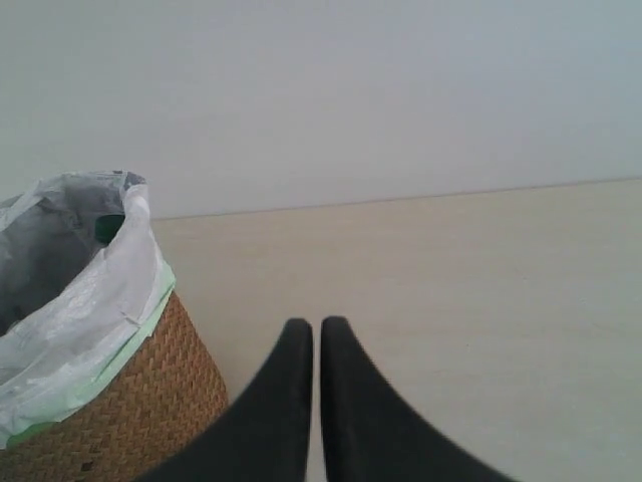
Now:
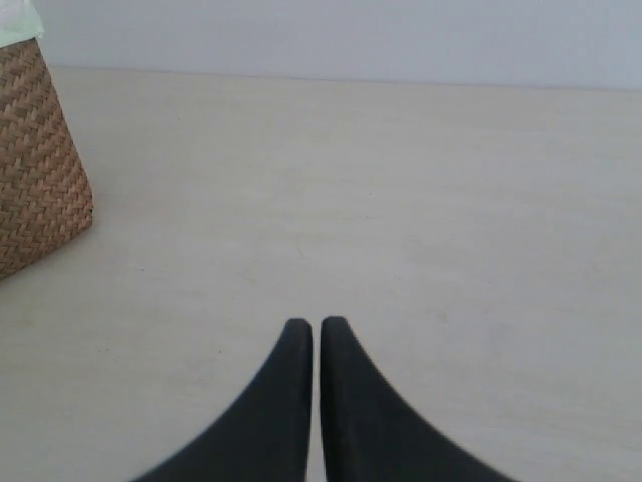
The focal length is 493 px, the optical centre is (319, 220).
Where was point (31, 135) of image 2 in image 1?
[181, 372]
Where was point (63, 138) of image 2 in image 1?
[200, 355]
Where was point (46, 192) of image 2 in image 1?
[196, 408]
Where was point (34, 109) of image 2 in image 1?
[180, 351]
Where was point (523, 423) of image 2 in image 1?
out of view
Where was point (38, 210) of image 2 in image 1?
[192, 426]
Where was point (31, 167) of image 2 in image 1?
[184, 396]
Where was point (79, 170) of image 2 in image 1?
[214, 372]
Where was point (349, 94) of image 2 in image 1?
[421, 217]
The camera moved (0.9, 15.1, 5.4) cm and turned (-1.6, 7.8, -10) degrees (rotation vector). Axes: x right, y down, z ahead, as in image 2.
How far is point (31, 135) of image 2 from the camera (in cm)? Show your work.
In image 1: (181, 372)
Lens distortion: small
Corrected for the turn = (181, 372) rotated by (1.6, -7.8, 10) degrees = (82, 331)
Shift in y = 331 − 135 = 196 px
Pixels from centre = 331 − 220 = 111 px
Depth = (focal length × move down − pixels from centre × move ahead) ÷ shift = (493 × 15.1 − 111 × 5.4) ÷ 196 = (7444.3 − 599.4) ÷ 196 = 6844.9 ÷ 196 = 34.9 cm
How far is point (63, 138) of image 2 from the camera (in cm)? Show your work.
In image 1: (200, 355)
Lens distortion: small
Corrected for the turn = (200, 355) rotated by (1.6, -7.8, 10) degrees = (106, 317)
Shift in y = 317 − 138 = 179 px
Pixels from centre = 317 − 220 = 97 px
Depth = (focal length × move down − pixels from centre × move ahead) ÷ shift = (493 × 15.1 − 97 × 5.4) ÷ 179 = (7444.3 − 523.8) ÷ 179 = 6920.5 ÷ 179 = 38.7 cm
